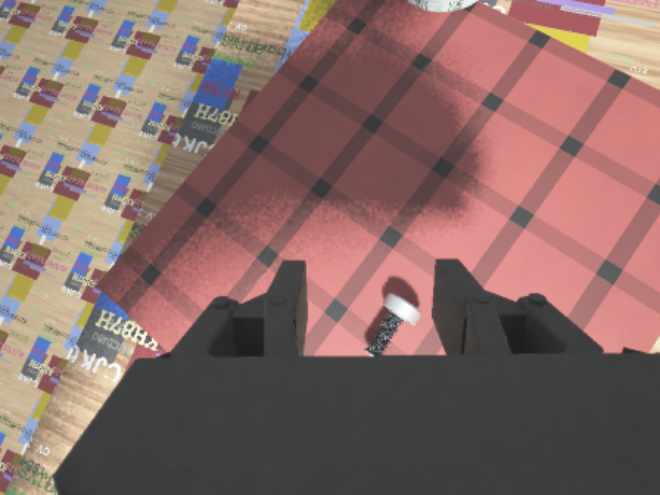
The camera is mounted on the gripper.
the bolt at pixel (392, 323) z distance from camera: 25 centimetres
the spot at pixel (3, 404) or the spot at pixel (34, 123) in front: The spot at pixel (3, 404)
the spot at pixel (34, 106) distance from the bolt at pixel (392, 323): 149 centimetres
